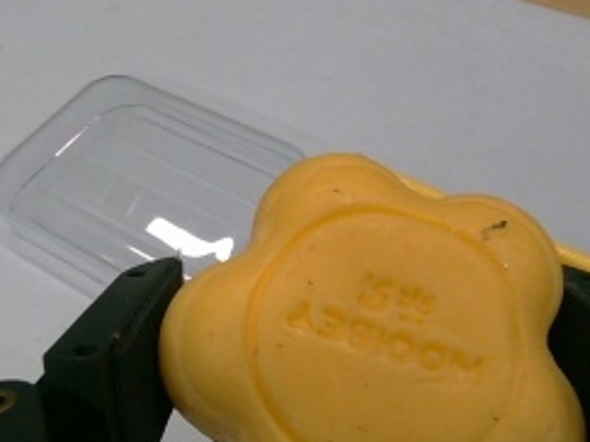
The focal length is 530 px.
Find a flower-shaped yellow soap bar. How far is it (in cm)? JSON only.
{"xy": [360, 367], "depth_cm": 6.1}
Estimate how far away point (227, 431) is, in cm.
6.3
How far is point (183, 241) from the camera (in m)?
0.24
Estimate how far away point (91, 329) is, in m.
0.07
